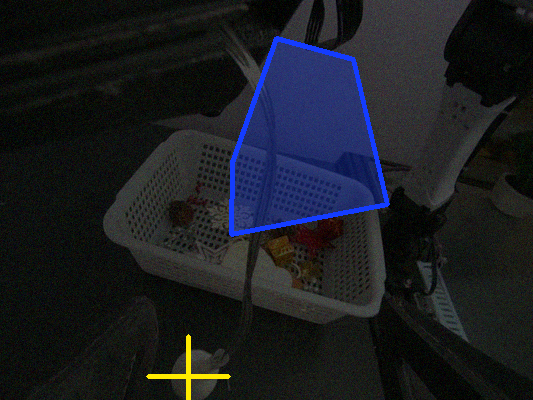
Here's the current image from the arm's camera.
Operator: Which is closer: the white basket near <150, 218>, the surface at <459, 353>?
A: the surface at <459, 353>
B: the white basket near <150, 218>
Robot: A
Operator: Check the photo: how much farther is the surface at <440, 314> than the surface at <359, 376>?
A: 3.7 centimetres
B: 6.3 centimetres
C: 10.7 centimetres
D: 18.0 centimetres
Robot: C
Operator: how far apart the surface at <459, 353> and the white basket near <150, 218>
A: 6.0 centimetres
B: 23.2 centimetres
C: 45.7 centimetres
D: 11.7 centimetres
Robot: C
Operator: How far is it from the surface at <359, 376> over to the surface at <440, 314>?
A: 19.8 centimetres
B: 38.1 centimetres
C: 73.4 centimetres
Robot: A
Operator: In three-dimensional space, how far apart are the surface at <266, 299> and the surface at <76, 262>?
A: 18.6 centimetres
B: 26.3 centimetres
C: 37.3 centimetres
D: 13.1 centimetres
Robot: B
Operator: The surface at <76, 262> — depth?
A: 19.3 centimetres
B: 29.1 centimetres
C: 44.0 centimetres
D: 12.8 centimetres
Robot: C
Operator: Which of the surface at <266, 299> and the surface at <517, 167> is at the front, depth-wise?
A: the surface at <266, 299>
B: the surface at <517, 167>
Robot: A
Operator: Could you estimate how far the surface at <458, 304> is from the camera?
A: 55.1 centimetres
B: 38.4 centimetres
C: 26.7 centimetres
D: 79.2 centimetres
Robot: A
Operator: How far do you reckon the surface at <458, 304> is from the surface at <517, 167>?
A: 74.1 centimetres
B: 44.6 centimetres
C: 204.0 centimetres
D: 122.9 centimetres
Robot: B
